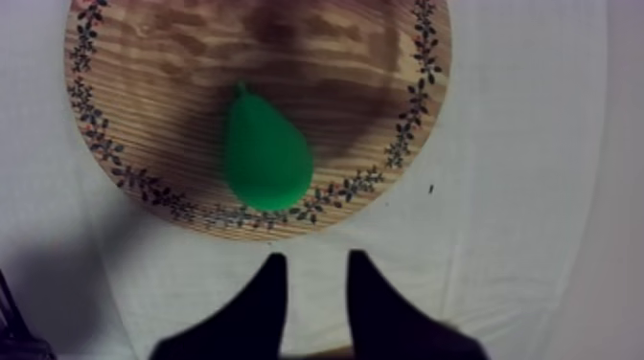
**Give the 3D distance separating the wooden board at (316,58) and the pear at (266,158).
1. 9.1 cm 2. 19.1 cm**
1. 9.1 cm

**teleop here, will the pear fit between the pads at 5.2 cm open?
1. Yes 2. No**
2. No

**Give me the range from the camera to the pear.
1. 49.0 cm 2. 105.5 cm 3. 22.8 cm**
3. 22.8 cm

